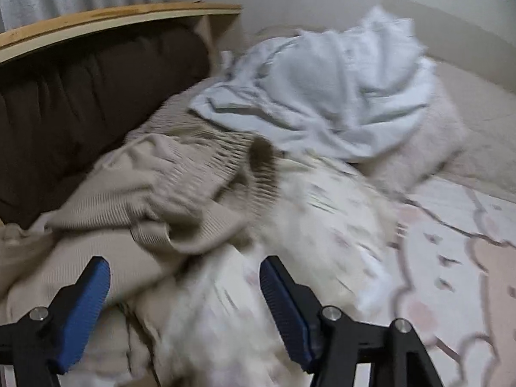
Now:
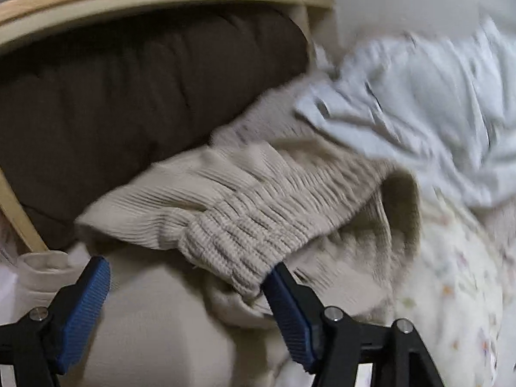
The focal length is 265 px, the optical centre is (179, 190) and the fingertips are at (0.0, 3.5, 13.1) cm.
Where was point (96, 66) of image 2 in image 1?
[32, 86]
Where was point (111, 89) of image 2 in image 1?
[43, 103]
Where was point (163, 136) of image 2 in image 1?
[84, 138]
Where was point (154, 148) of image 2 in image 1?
[79, 148]
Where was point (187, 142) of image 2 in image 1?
[105, 142]
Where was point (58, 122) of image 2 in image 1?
[7, 131]
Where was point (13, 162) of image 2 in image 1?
out of view
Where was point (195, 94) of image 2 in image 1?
[108, 103]
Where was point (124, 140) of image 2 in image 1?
[54, 142]
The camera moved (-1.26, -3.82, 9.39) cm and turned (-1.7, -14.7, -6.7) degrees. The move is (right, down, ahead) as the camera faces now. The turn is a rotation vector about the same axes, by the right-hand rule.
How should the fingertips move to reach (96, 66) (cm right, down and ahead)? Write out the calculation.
In image 1: (32, 86)
Lens distortion: too large to triangulate
Estimated depth ≈ 24.1 cm
Right of the camera ≈ -8.5 cm
Down from the camera ≈ -12.7 cm
Offset = (right, down, depth) - fingertips = (-8.5, -12.7, 24.1) - (0.0, 3.5, 13.1) = (-8.5, -16.2, 11.0) cm
Between the fingers? no
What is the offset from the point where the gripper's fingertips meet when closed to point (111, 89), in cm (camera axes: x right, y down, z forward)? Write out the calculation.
In image 1: (43, 103)
Lens distortion: too large to triangulate
Estimated depth ≈ 25.8 cm
Right of the camera ≈ -7.1 cm
Down from the camera ≈ -10.7 cm
Offset = (right, down, depth) - fingertips = (-7.1, -10.7, 25.8) - (0.0, 3.5, 13.1) = (-7.1, -14.2, 12.7) cm
Between the fingers? no
